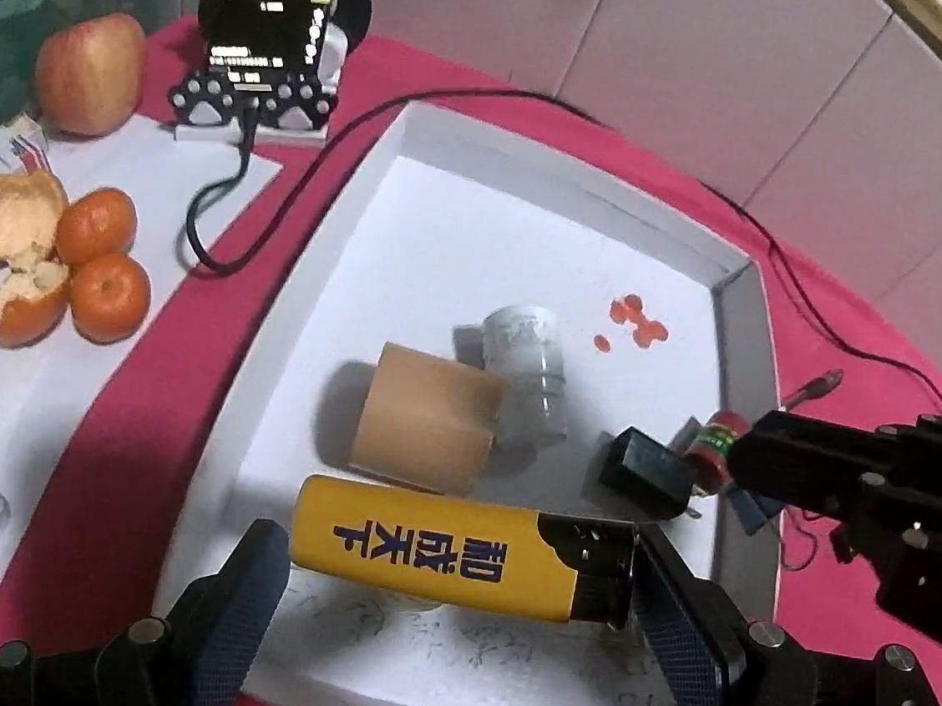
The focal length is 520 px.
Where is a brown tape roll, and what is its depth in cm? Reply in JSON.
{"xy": [423, 427], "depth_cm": 18.3}
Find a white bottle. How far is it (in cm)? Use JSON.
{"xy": [528, 373], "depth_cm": 21.6}
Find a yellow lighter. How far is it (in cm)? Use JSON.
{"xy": [461, 561], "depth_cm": 10.6}
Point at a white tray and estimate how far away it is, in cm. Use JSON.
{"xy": [745, 390], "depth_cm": 27.6}
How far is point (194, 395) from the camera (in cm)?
21.1
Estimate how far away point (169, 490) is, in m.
0.192
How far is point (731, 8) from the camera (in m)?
0.253
